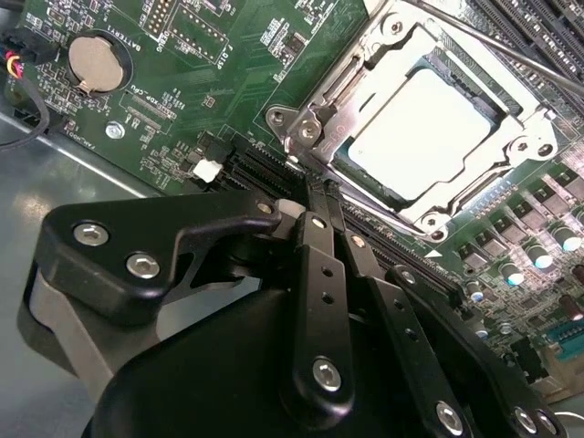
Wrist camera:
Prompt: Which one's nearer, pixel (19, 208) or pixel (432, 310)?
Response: pixel (432, 310)

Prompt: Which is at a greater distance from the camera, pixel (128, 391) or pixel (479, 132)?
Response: pixel (479, 132)

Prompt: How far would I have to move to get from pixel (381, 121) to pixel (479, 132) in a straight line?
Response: ~0.038 metres

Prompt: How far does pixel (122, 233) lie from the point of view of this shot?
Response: ~0.075 metres

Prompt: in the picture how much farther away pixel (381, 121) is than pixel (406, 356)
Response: ~0.060 metres

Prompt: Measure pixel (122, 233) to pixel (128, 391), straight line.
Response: ~0.034 metres

